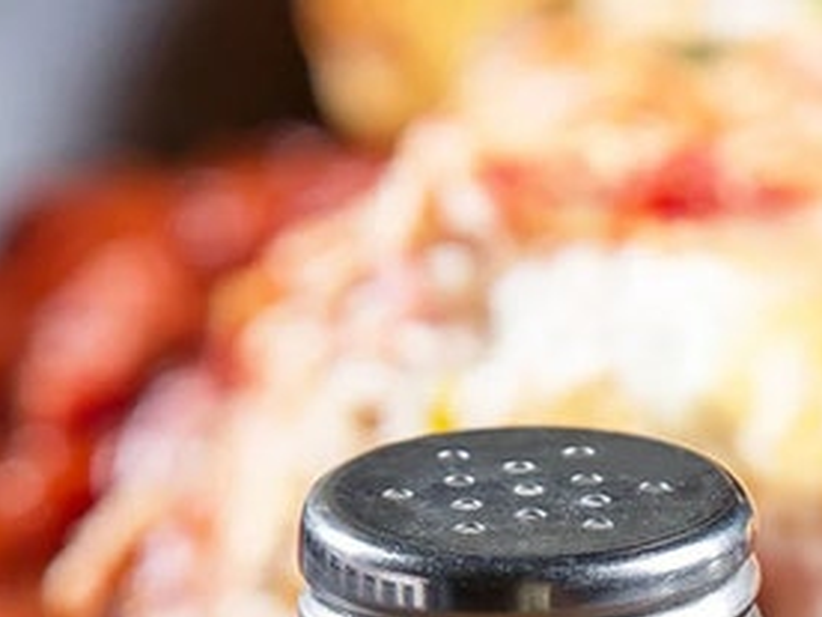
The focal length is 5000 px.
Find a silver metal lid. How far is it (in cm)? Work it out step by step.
Position in the image: (528, 579)
Edges: (308, 579), (754, 579)
Apparent size = 754 - 308 = 446 px
Actual size: about 3.4 cm
Depth = focal length * actual size / apparent size = 5000 * 3.4 / 446 = 38.1 cm
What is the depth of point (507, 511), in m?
0.388
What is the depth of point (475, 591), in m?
0.376
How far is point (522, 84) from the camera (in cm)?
50.5
